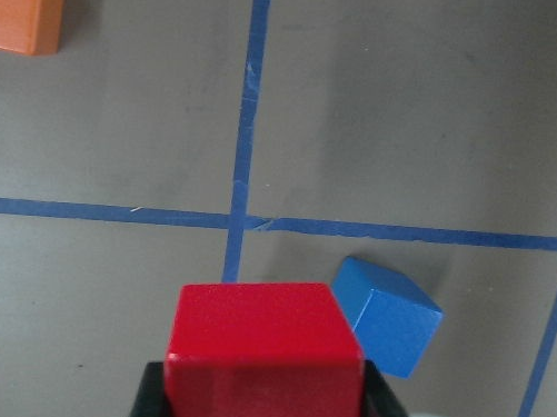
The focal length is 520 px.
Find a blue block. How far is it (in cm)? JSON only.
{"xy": [394, 319], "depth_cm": 29.7}
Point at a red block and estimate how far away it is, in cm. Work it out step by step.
Pixel: (264, 369)
Opposite edges: (165, 376), (361, 376)
Apparent span = 361 - 165 = 196 px
Physical span: about 4.9 cm
Depth = focal length * physical span / apparent span = 520 * 4.9 / 196 = 13.0 cm
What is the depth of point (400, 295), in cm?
29.9
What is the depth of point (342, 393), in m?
0.128
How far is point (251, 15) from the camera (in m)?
0.294
